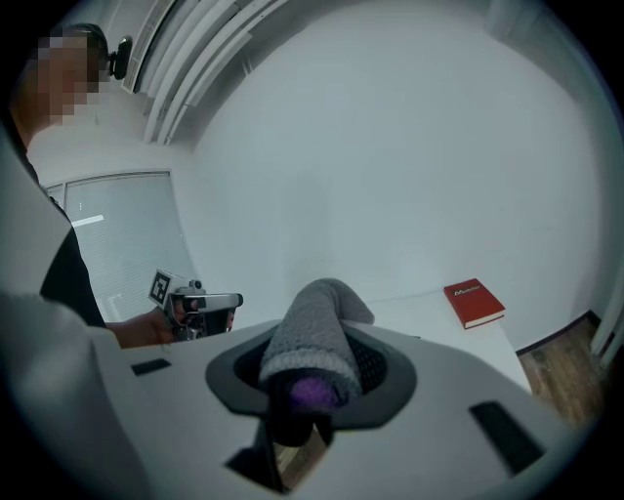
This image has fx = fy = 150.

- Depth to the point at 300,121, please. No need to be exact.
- Relative to the camera, the point at 300,121 sits at a depth of 66 cm.
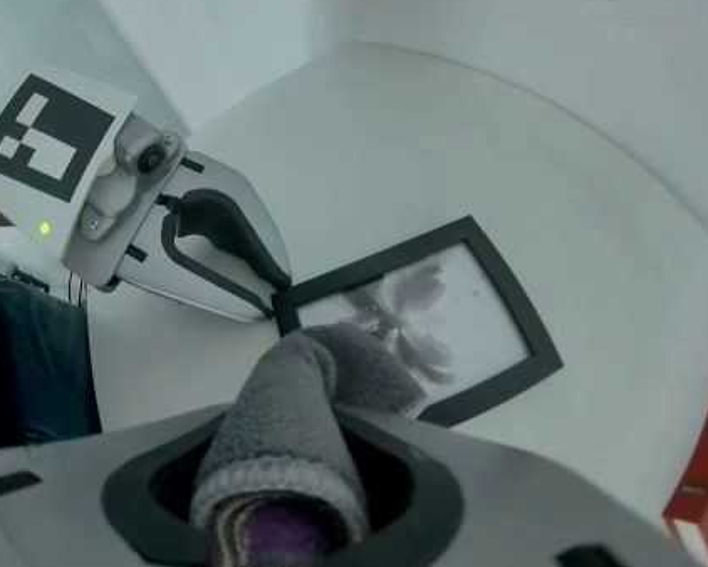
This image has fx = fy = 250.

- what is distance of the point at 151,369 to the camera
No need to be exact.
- The estimated depth of the point at 151,369 from the camera is 16 cm.
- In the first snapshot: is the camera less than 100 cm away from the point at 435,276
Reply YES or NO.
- YES
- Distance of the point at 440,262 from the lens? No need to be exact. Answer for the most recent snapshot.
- The distance from the camera to the point at 440,262 is 17 cm.
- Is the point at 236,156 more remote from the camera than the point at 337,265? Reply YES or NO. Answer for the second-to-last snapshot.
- YES
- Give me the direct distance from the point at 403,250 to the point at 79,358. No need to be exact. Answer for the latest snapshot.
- From the point at 403,250 to the point at 79,358 it is 32 cm.
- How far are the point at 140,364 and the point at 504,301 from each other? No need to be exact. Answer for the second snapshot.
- The actual distance between the point at 140,364 and the point at 504,301 is close to 28 cm.
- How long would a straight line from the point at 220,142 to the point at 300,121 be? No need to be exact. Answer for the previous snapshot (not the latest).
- The point at 220,142 and the point at 300,121 are 85 cm apart.
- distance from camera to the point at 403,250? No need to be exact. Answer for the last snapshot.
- Measured from the camera, the point at 403,250 is 18 cm away.
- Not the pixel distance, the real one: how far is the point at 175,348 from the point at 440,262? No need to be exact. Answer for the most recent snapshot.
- The distance from the point at 175,348 to the point at 440,262 is 21 cm.
